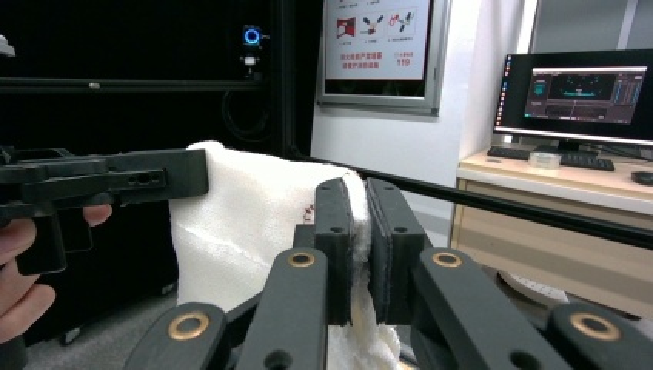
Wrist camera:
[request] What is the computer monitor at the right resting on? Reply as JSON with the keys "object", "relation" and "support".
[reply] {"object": "computer monitor", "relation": "on", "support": "desk"}
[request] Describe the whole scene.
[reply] A dark gripper in the foreground is pinching a white cloth, while another black gripping tool, held by a person's hand, holds the cloth from the left. Behind them, a framed poster hangs on a white wall, and a lit monitor and keyboard sit on a desk at the right. The left side of the background is mostly black.
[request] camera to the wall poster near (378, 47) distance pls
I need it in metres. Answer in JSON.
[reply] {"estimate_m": 1.42}
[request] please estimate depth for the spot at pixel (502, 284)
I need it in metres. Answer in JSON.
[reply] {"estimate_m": 1.77}
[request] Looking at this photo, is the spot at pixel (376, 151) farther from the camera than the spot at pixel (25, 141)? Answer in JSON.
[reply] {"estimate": true}
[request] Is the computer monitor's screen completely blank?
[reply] No, it's showing a display.
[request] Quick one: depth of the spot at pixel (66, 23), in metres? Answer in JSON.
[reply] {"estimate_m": 0.96}
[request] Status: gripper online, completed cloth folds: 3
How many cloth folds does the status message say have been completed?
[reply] The status message says 3 cloth folds have been completed.
